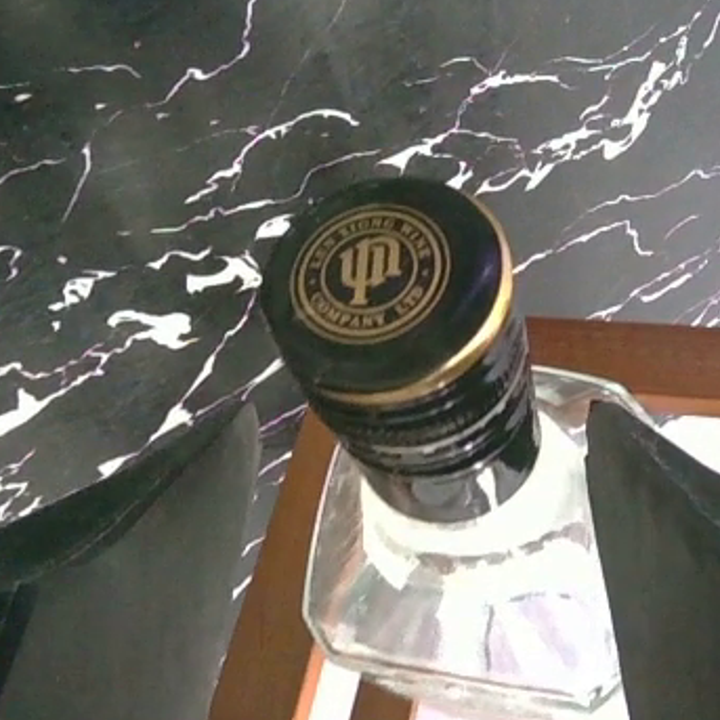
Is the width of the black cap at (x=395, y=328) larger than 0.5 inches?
Yes
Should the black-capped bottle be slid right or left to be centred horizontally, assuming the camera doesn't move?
Left
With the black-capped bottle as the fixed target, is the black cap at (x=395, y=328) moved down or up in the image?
Down
